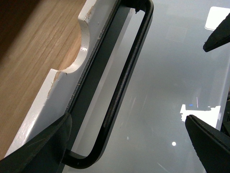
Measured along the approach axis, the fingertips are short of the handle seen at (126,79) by 2.7 cm.
